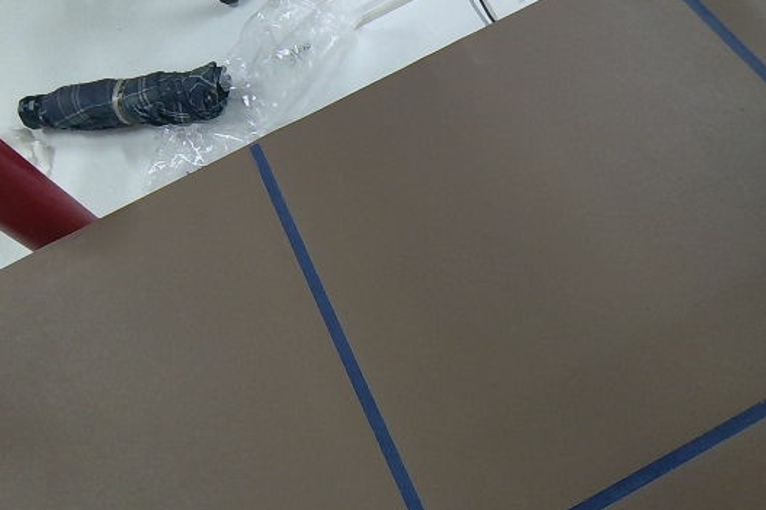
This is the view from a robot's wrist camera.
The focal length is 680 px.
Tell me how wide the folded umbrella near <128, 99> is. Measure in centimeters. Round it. 5 cm.
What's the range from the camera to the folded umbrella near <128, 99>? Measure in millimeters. 719 mm.
